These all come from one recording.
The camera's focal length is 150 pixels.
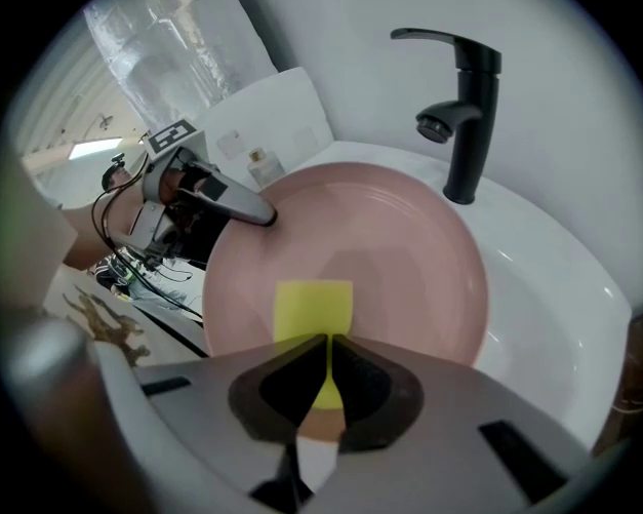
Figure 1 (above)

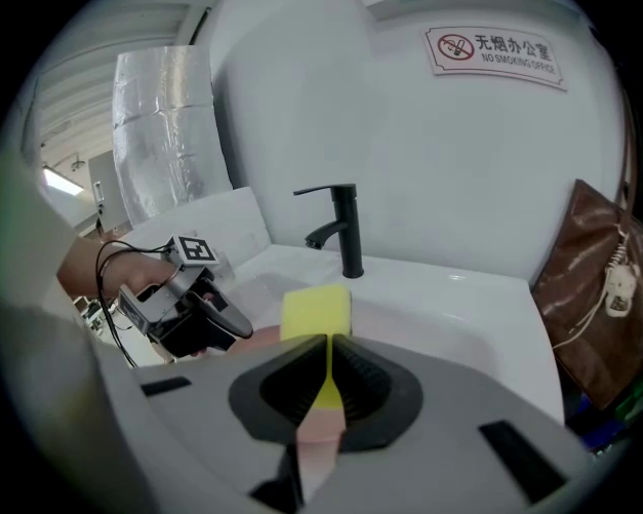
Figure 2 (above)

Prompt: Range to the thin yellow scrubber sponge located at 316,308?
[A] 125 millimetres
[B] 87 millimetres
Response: A

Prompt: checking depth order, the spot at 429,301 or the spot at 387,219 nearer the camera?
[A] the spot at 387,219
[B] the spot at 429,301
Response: B

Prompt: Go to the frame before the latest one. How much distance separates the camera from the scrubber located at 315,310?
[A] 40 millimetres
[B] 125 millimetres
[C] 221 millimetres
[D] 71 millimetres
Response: B

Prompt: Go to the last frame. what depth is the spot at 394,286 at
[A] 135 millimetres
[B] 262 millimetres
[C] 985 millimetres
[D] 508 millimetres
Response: B

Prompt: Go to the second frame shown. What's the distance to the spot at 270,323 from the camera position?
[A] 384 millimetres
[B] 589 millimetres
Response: A

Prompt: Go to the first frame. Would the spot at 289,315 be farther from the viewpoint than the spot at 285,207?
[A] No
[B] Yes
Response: A

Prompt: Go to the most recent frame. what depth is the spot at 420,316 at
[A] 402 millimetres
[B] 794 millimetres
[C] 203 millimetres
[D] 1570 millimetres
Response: C

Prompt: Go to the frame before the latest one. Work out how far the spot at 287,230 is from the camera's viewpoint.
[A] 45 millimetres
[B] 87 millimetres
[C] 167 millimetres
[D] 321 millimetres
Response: C

